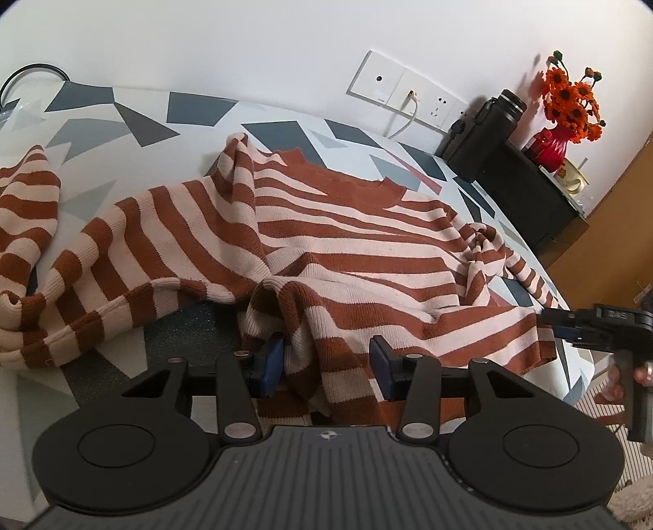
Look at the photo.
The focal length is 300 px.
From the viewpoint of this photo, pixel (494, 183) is 65 centimeters away.
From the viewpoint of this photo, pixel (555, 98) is 51 centimeters away.
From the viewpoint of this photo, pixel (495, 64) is 48 centimeters away.
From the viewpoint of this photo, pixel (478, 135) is 57 centimeters away.
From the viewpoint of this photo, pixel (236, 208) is 22 centimeters away.
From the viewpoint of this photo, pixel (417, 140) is 61 centimeters away.
